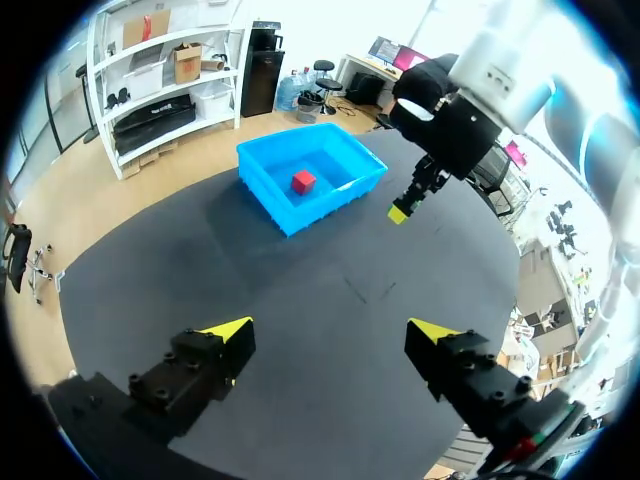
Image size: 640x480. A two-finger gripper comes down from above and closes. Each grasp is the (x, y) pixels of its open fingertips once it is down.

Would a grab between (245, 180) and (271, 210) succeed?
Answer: No

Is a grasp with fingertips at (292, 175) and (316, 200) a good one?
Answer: Yes

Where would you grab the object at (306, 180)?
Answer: [[331, 187], [347, 211]]

